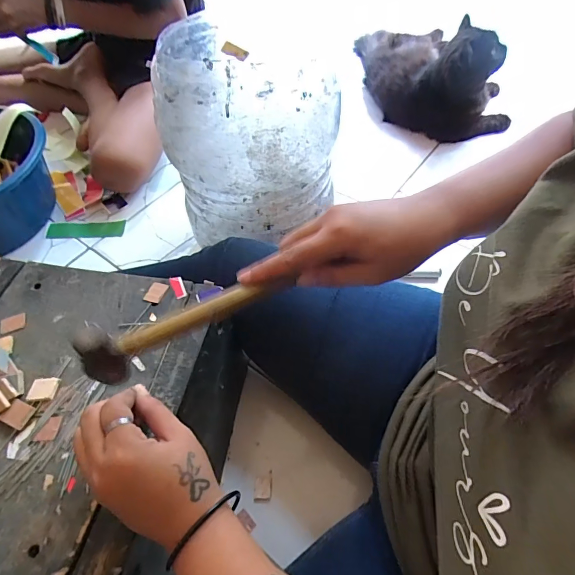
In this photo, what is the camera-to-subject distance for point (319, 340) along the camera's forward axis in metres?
0.427

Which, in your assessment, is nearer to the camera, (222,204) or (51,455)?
(51,455)

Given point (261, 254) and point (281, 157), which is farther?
point (261, 254)

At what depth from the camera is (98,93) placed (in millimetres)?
883

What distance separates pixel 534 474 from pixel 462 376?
0.192 feet

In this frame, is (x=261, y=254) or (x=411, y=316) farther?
(x=261, y=254)

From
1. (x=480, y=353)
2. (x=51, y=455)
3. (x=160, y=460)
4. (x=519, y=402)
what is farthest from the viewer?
(x=51, y=455)

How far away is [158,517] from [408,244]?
24.8 cm

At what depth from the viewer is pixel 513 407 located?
0.163 metres

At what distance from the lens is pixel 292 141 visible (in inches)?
16.95

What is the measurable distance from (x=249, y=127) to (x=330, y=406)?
326mm

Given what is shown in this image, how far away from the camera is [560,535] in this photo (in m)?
0.133

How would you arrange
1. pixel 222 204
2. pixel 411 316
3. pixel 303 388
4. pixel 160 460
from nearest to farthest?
pixel 160 460
pixel 411 316
pixel 303 388
pixel 222 204

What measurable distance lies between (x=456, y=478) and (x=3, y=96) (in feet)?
4.391

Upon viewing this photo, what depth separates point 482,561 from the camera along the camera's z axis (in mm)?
149

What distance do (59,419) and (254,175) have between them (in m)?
0.316

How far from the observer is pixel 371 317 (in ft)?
1.344

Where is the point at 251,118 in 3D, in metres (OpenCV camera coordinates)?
(-0.038, -0.180, 0.403)

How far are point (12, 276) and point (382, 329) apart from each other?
1.361 feet

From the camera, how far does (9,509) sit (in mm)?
286

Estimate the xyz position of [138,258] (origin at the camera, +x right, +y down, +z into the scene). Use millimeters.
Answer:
(-276, -55, 703)

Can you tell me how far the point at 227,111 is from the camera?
1.309ft

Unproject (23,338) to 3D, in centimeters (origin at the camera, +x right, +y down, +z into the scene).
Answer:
(-26.1, 5.1, 37.5)
